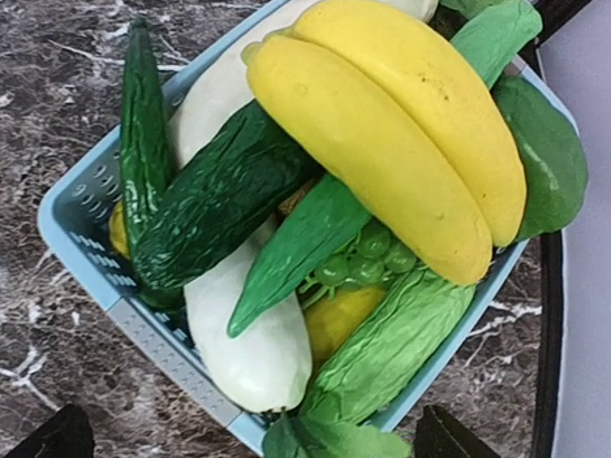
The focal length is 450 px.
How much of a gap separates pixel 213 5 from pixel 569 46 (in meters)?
0.375

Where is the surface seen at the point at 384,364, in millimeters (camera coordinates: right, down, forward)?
(39, 66, 209)

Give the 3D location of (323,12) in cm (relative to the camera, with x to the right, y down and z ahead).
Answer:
(0.9, -8.4, 16.0)

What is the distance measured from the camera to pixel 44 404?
0.246 meters

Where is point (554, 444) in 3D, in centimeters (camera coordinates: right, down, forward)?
(24.8, 21.0, 36.0)

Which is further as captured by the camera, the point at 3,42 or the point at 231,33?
the point at 3,42

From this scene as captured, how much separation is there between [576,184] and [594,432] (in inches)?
10.33

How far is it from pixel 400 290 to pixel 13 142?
11.05 inches

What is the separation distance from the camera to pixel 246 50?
0.194 m

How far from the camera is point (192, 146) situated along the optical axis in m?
0.211

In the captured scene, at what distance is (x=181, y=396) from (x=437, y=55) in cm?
24.5

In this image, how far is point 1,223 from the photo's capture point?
260 mm

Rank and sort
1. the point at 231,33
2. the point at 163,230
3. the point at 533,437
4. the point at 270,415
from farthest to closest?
the point at 533,437 > the point at 231,33 > the point at 270,415 > the point at 163,230

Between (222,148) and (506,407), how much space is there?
300 mm

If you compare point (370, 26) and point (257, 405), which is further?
point (257, 405)

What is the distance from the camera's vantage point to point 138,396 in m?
0.263

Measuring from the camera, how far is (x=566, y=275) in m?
0.400

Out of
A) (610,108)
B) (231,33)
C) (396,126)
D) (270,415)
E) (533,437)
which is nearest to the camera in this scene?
(396,126)

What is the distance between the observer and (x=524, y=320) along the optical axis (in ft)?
1.098

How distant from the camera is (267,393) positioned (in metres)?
0.190

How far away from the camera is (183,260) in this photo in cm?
18.0

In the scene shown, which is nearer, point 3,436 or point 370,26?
point 370,26

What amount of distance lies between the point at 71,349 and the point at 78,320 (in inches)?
0.80
